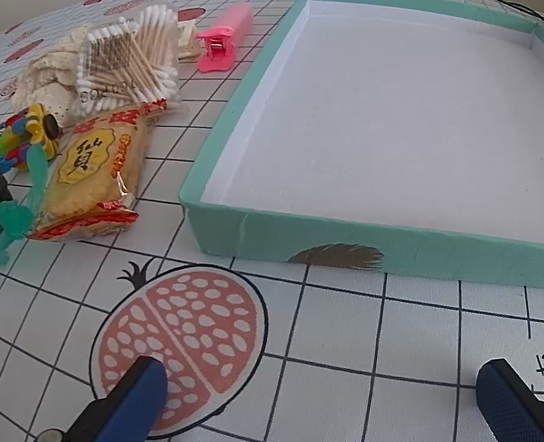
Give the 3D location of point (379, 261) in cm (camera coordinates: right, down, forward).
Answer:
(3.6, 1.3, 12.0)

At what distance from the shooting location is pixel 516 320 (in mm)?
109

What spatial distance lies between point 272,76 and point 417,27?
16.6 centimetres

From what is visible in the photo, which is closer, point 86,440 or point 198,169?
point 86,440

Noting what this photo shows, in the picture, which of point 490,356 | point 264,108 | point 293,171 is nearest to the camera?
point 490,356

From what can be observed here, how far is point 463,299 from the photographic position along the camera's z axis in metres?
0.118

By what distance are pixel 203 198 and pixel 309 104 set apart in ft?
0.324

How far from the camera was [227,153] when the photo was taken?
0.525ft

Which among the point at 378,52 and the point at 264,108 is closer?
the point at 264,108

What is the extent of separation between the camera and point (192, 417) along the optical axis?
102mm

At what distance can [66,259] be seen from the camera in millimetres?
150

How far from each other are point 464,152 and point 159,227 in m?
0.149

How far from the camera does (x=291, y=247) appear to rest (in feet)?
0.405

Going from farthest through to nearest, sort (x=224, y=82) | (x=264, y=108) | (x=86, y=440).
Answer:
1. (x=224, y=82)
2. (x=264, y=108)
3. (x=86, y=440)

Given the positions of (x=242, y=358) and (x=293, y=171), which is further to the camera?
(x=293, y=171)

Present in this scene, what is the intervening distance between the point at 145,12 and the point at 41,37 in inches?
16.14

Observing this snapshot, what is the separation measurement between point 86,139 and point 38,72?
12.1cm

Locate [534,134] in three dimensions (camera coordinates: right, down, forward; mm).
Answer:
(151, -55, 175)

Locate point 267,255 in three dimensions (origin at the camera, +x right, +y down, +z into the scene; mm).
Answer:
(-2, 12, 130)

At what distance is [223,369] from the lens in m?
0.112

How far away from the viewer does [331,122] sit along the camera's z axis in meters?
0.189

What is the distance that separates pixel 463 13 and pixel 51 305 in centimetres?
37.6

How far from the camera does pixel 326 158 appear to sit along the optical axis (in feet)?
0.559
